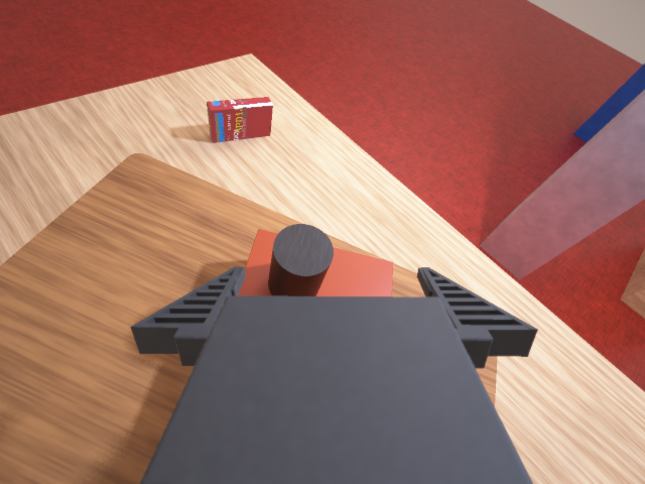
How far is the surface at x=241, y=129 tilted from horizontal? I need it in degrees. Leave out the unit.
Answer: 90
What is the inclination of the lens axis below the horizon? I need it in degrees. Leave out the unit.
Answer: 55
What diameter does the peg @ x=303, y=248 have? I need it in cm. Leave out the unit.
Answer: 4
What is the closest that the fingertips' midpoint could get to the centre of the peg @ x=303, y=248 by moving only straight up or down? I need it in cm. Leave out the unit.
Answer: 4
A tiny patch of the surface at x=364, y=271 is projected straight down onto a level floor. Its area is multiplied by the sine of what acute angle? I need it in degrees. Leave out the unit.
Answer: 90
